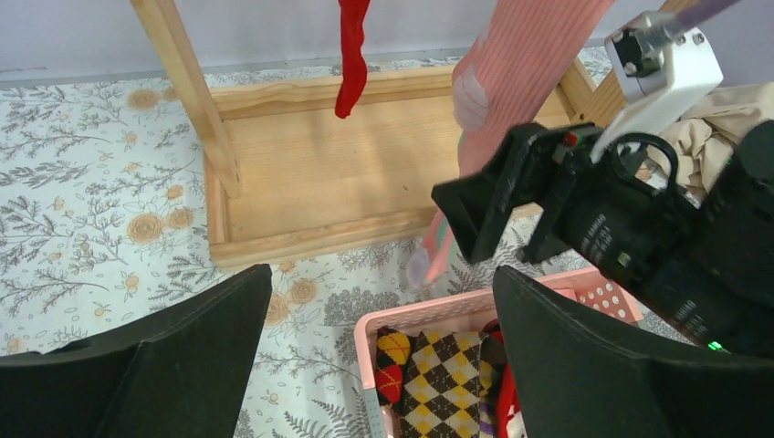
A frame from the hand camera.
Which way would a fan aimed from the pink sock at (533, 36) at the red sock at (348, 88) push the air, right or left as seen by the camera?
[A] right
[B] left
[B]
Told to pick the object farther left in the photo, which should the robot choose: the red sock at (348, 88) or the pink sock at (533, 36)?
[A] the red sock
[B] the pink sock
[A]
In a camera coordinate system whose z axis points into the scene, would the pink sock at (533, 36) sit at a higher z than the red sock at (348, 88)?
[A] yes
[B] no
[B]
